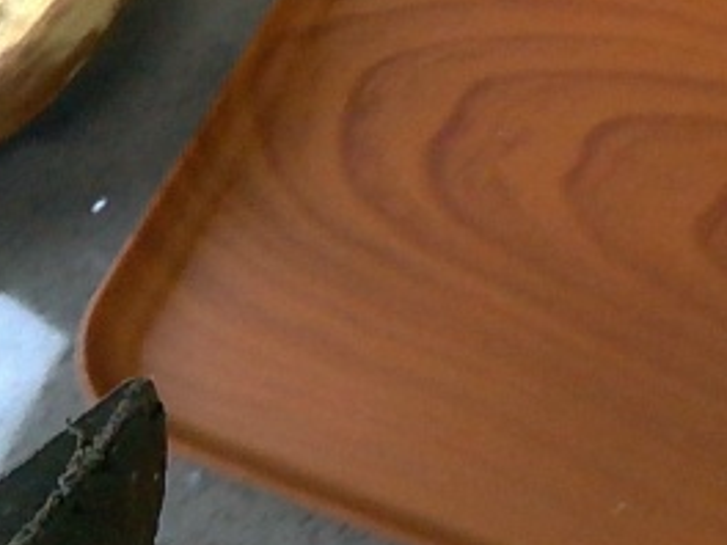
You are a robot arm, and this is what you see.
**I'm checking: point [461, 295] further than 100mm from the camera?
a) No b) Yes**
b

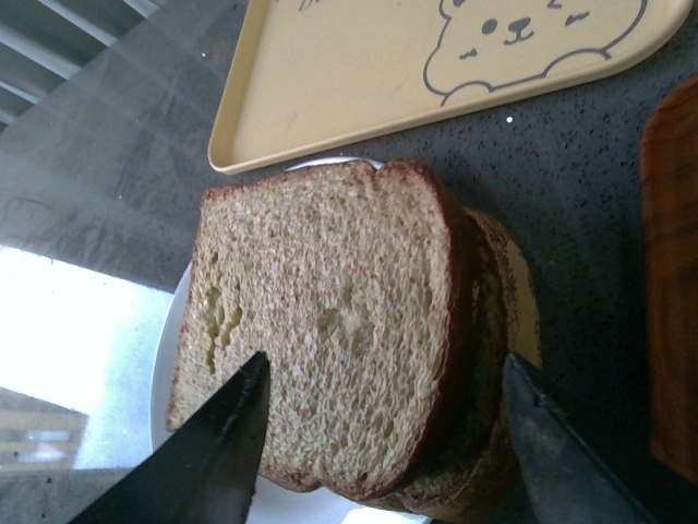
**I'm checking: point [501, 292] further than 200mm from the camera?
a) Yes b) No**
b

